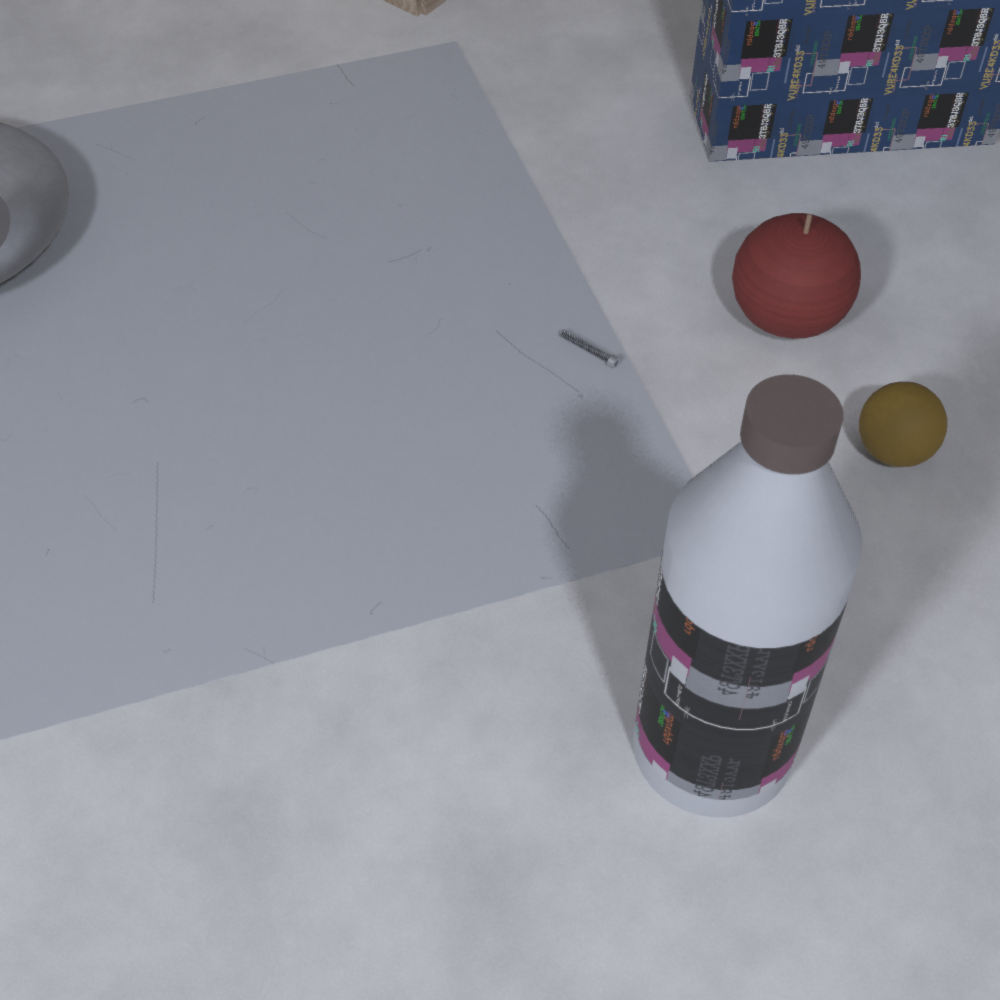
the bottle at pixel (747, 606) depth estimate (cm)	51.5
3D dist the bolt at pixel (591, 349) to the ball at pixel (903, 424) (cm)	15.7
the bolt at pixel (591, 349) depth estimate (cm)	77.9
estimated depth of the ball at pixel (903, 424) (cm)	71.2
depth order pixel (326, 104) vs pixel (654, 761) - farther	pixel (326, 104)
